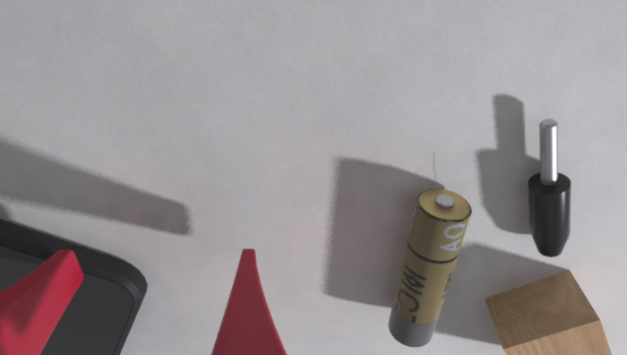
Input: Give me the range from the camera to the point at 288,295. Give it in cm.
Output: 14.3cm
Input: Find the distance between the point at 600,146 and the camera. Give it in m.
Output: 0.108m
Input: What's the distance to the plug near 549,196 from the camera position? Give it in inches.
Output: 4.1in
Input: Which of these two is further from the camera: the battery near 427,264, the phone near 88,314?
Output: The phone
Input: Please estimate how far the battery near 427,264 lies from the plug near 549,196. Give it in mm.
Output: 35mm
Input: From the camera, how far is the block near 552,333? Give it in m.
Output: 0.120m
